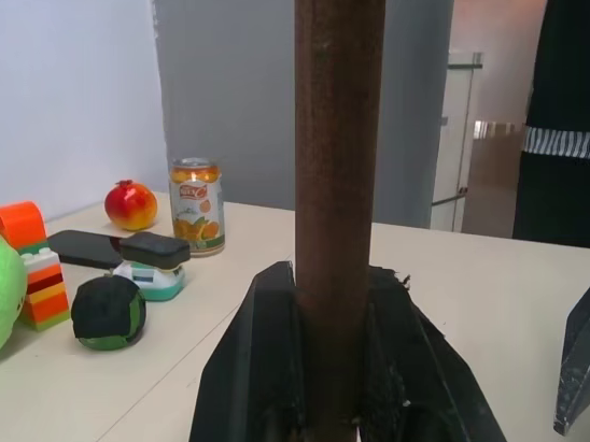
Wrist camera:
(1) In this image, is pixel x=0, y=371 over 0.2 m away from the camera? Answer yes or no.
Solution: yes
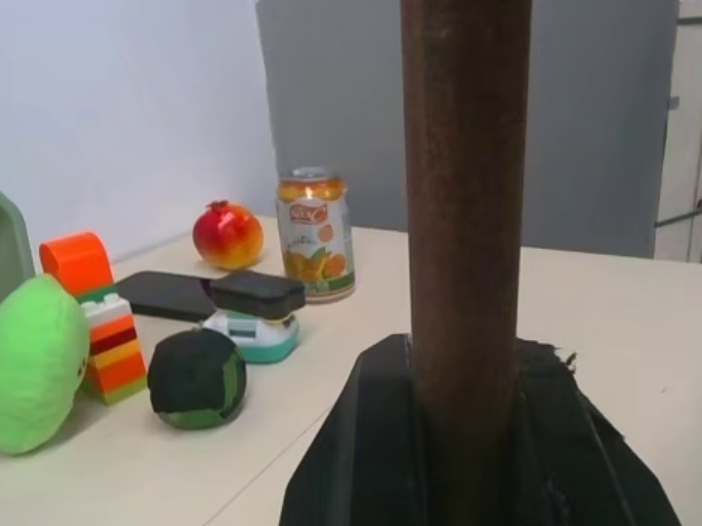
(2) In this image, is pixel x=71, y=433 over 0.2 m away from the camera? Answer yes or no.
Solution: yes
